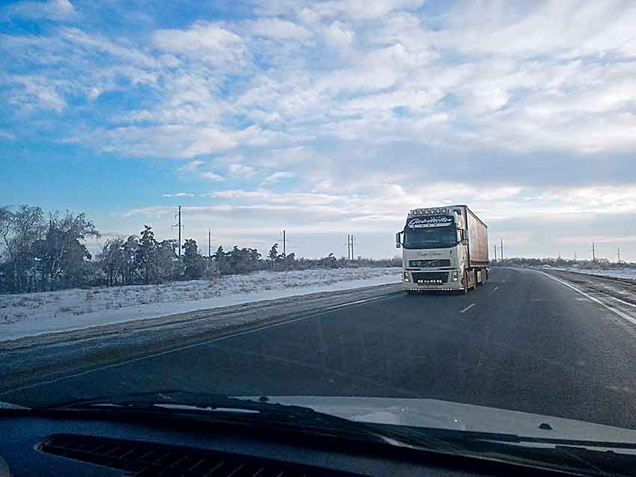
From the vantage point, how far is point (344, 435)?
139 inches

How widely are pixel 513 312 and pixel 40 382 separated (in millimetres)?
14161

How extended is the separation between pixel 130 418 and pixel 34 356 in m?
8.01

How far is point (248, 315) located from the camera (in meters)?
18.8

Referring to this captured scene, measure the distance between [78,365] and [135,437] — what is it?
266 inches

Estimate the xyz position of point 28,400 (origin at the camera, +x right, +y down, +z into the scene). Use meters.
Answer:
(-3.63, 2.04, 7.40)

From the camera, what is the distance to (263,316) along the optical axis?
715 inches

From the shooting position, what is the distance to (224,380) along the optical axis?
8.34m

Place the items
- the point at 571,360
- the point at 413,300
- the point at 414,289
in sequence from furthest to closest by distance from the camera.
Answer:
the point at 414,289 → the point at 413,300 → the point at 571,360

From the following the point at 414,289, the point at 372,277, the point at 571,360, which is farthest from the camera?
the point at 372,277

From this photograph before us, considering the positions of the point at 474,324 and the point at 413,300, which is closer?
the point at 474,324

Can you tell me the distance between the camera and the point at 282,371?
9.02 meters

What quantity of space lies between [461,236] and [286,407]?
24.5 m

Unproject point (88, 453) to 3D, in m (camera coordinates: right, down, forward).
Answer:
(-1.39, 1.30, 3.57)

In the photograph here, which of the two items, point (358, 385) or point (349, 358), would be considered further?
point (349, 358)

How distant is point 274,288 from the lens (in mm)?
41719

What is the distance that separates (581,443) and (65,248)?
52906 mm

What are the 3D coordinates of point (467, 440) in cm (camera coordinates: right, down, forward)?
(87, 117, 342)

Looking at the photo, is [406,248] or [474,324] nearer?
[474,324]

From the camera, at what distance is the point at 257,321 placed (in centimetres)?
1659

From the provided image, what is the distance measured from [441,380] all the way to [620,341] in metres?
5.73

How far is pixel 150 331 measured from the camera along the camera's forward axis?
14820mm

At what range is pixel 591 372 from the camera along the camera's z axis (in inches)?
341
